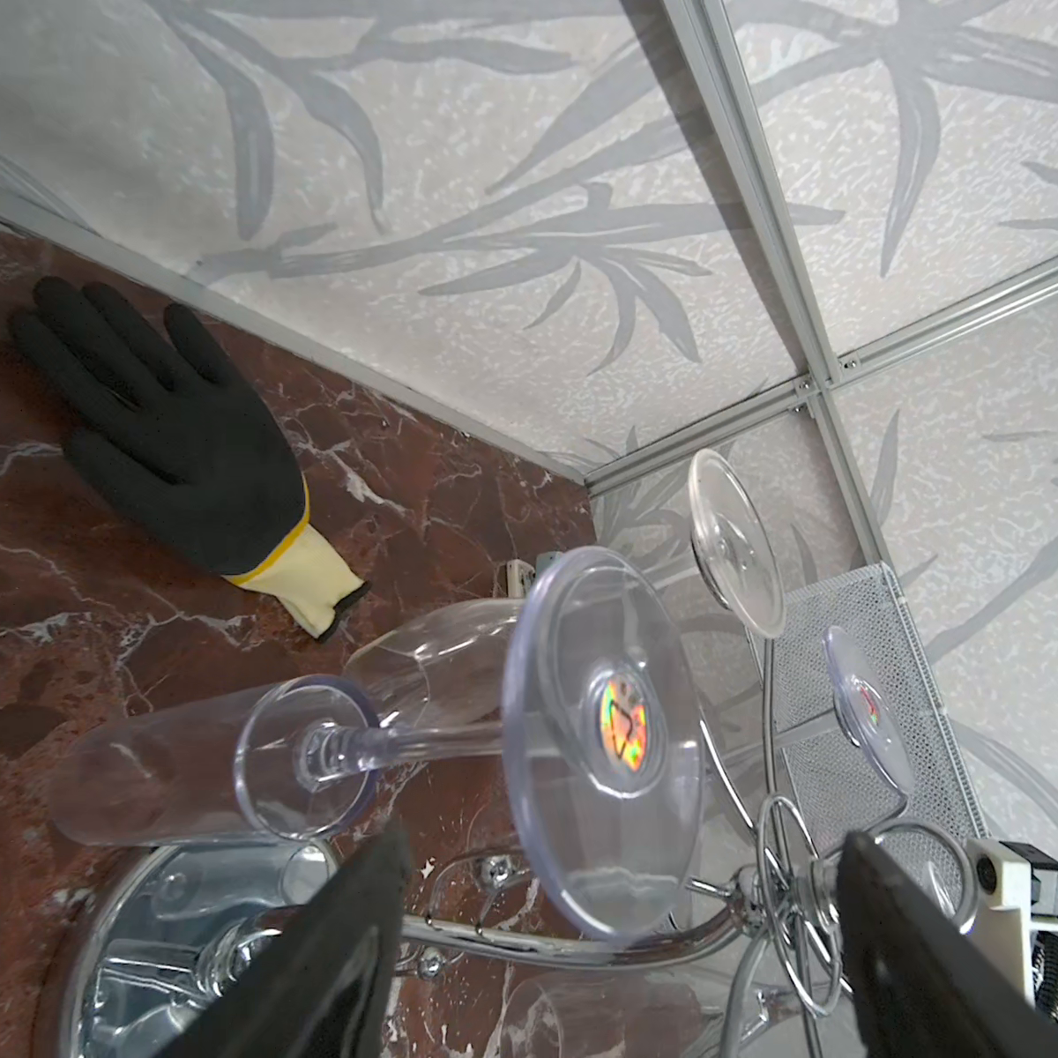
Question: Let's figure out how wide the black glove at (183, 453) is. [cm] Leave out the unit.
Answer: 11.6

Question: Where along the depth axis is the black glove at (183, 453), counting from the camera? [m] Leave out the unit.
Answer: 0.357

